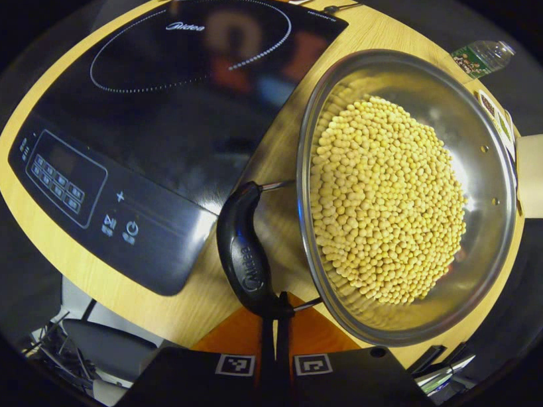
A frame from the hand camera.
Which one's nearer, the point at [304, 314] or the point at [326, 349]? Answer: point at [326, 349]
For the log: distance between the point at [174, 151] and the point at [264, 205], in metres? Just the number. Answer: 0.074
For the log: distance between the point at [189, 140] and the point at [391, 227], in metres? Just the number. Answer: 0.171
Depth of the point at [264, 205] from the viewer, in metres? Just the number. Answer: 0.150
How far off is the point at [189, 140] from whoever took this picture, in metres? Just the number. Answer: 0.118
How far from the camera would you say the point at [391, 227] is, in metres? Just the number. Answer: 0.159
